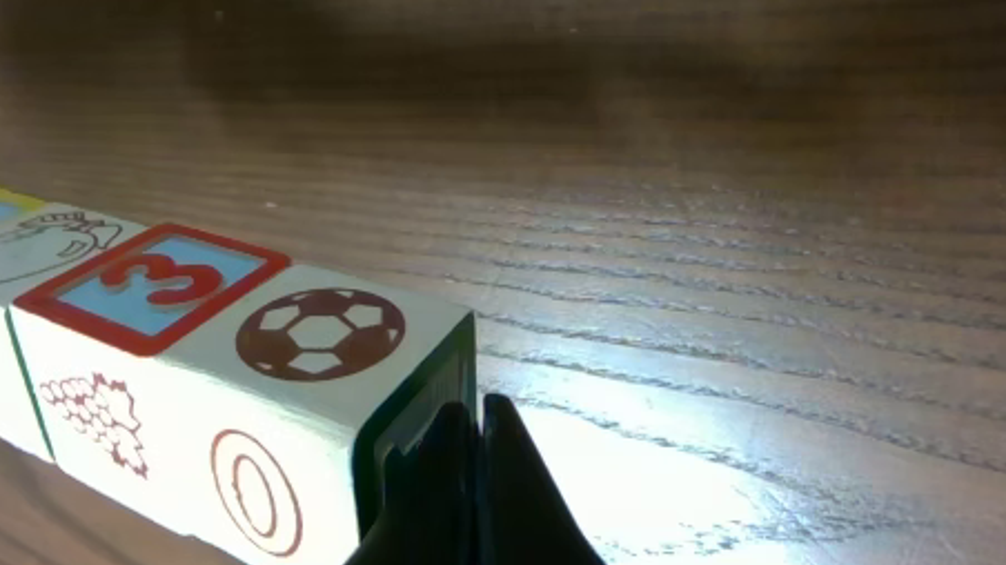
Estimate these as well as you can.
the white cube at (237, 372), width
A) 4.2 cm B) 1.5 cm C) 0.9 cm D) 2.5 cm
A

What's the range from the camera to the white cube at (237, 372)?
A) 5.4 cm B) 9.0 cm
B

